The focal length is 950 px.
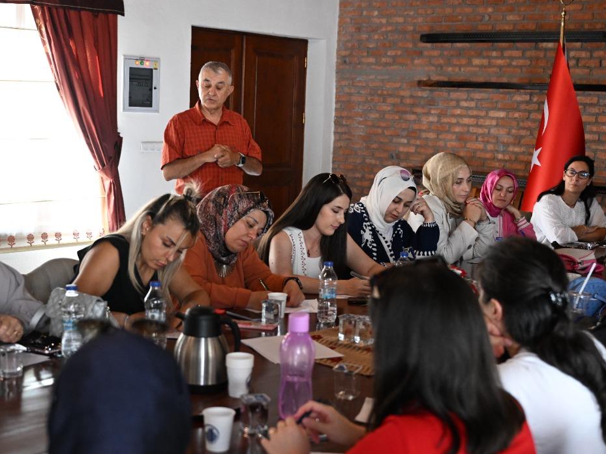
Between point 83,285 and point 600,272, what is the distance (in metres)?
2.85

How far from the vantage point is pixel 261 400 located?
229 centimetres

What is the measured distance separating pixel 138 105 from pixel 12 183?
1145 millimetres

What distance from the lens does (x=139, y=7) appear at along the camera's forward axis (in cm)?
709

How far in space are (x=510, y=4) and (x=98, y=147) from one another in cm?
363

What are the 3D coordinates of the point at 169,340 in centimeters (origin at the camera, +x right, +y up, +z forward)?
(-44, -37, 310)

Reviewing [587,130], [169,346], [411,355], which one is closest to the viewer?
[411,355]

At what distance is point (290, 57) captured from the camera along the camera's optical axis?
8735 mm

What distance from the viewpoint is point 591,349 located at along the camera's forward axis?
222 cm

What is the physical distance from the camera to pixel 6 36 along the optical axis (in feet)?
21.2

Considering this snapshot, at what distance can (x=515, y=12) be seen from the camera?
8.02m

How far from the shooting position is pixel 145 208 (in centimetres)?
348

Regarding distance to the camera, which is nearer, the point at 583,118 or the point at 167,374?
the point at 167,374

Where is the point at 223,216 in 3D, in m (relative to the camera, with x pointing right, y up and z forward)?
(-0.35, 0.05, 4.15)

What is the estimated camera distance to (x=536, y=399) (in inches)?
83.3

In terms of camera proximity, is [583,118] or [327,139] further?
[327,139]

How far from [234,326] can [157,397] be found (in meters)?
1.37

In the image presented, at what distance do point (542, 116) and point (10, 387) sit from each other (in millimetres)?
5755

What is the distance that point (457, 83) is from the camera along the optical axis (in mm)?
8301

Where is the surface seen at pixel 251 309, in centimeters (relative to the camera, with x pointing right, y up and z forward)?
(-21, -33, 377)

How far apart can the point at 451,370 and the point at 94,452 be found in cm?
73

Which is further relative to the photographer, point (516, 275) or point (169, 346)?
point (169, 346)

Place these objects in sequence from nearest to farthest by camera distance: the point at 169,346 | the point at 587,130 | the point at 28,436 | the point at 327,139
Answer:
1. the point at 28,436
2. the point at 169,346
3. the point at 587,130
4. the point at 327,139
